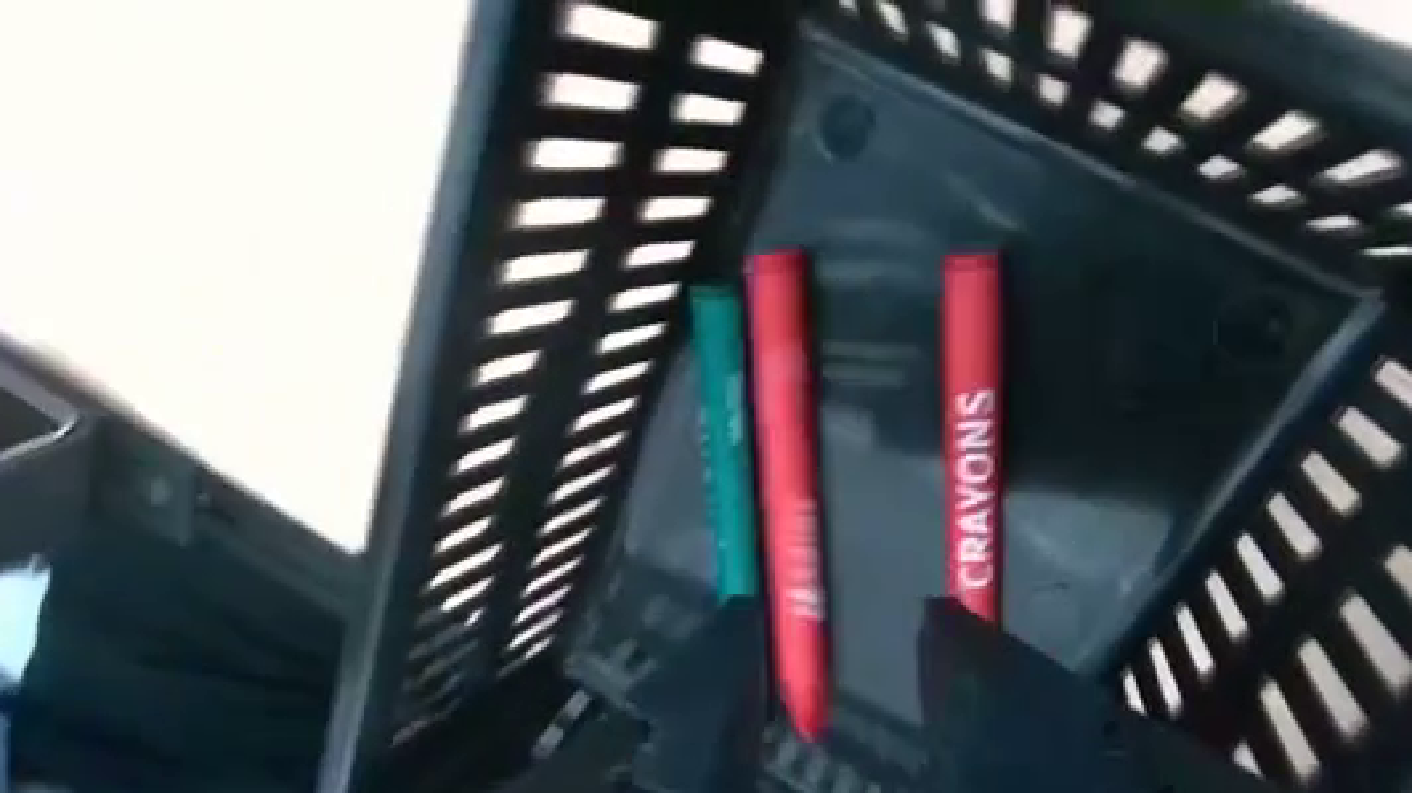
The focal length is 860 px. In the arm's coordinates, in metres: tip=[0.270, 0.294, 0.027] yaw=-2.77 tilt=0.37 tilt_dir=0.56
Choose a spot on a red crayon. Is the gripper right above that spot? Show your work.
Red crayon: pixel (784, 396)
Where the gripper would land: (911, 512)
Gap right in the picture ≈ -0.020 m
Gap up in the picture ≈ 0.020 m
Picture right, in the arm's axes = (cos(yaw), sin(yaw)) = (cos(-2.77), sin(-2.77)) = (-0.932, -0.363)
Picture up, in the arm's axes = (-sin(yaw), cos(yaw)) = (0.363, -0.932)
Move = gap right * picture right + gap up * picture up = -0.020 * (-0.932, -0.363) + 0.020 * (0.363, -0.932) = (0.026, -0.011) m
Target = tip + move = (0.270, 0.294) + (0.026, -0.011) = (0.296, 0.283) m
Distance to move = sqrt(0.026^2 + (-0.011)^2) = 0.028 m
Lined up (within 0.02 m)? 0.028 >= 0.02, so no
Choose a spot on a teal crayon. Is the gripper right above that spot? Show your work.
Teal crayon: pixel (717, 316)
Where the gripper would land: (911, 512)
Gap right in the picture ≈ -0.031 m
Gap up in the picture ≈ 0.030 m
Picture right, in the arm's axes = (cos(yaw), sin(yaw)) = (cos(-2.77), sin(-2.77)) = (-0.932, -0.363)
Picture up, in the arm's axes = (-sin(yaw), cos(yaw)) = (0.363, -0.932)
Move = gap right * picture right + gap up * picture up = -0.031 * (-0.932, -0.363) + 0.030 * (0.363, -0.932) = (0.040, -0.017) m
Target = tip + move = (0.270, 0.294) + (0.040, -0.017) = (0.310, 0.277) m
Distance to move = sqrt(0.040^2 + (-0.017)^2) = 0.043 m
Lined up (within 0.02 m)? 0.043 >= 0.02, so no
